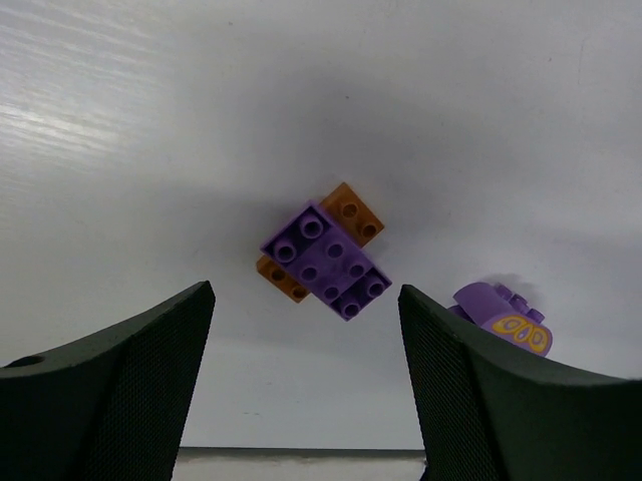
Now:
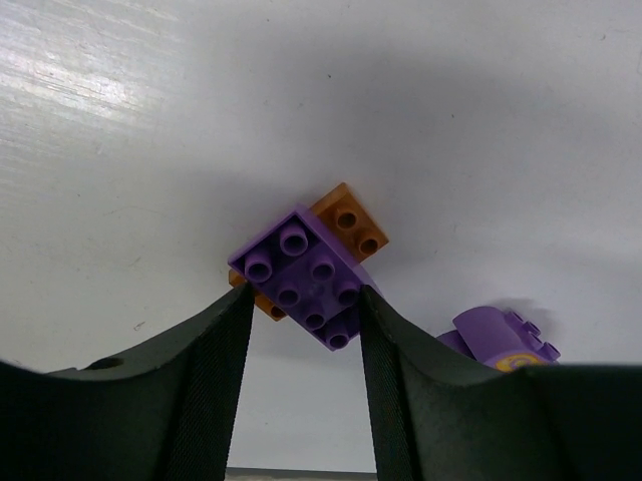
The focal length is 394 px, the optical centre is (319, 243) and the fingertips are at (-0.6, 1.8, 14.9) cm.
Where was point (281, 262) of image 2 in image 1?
[302, 245]
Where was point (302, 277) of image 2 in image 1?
[319, 256]
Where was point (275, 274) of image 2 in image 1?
[298, 255]
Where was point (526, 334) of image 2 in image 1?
[515, 301]
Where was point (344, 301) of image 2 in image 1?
[354, 274]
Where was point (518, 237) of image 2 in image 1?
[501, 221]
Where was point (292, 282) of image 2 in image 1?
[312, 261]
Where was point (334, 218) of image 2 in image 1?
[339, 209]
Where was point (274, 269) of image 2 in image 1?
[297, 250]
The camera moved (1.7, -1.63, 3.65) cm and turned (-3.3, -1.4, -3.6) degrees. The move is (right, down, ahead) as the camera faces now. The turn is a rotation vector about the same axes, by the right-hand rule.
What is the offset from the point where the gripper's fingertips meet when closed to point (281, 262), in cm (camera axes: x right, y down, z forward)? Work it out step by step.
Same point in image 1: (302, 245)
Lens distortion: small
Without the rotation = (302, 245) rotated by (3.3, 1.4, 3.6) degrees = (312, 222)
Parallax in y = 222 - 262 = -40 px
Pixels from centre = 222 - 243 = -21 px
Depth = (focal length * move down - pixels from centre * move ahead) / parallax = (394 * (-1.63) - (-21) * 3.65) / (-40) = (-642.22 - (-76.65)) / (-40) = -565.57 / (-40) = 14.1 cm
Right of the camera = (x - centre x) * depth / focal length = (281 - 319) * 14.1 / 394 = -1.4 cm
Down from the camera = (y - centre y) * depth / focal length = (262 - 243) * 14.1 / 394 = 0.7 cm
Offset = (right, down, depth) - fingertips = (-1.4, 0.7, 14.1) - (-0.6, 1.8, 14.9) = (-0.8, -1.1, -0.8) cm
Between the fingers? maybe
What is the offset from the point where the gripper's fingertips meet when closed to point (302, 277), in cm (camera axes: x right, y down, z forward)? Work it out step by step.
Same point in image 1: (319, 256)
Lens distortion: small
Without the rotation = (319, 256) rotated by (3.3, 1.4, 3.6) degrees = (329, 234)
Parallax in y = 234 - 277 = -43 px
Pixels from centre = 234 - 243 = -9 px
Depth = (focal length * move down - pixels from centre * move ahead) / parallax = (394 * (-1.63) - (-9) * 3.65) / (-43) = (-642.22 - (-32.85)) / (-43) = -609.37 / (-43) = 14.2 cm
Right of the camera = (x - centre x) * depth / focal length = (302 - 319) * 14.2 / 394 = -0.6 cm
Down from the camera = (y - centre y) * depth / focal length = (277 - 243) * 14.2 / 394 = 1.2 cm
Offset = (right, down, depth) - fingertips = (-0.6, 1.2, 14.2) - (-0.6, 1.8, 14.9) = (0.0, -0.6, -0.7) cm
Between the fingers? yes
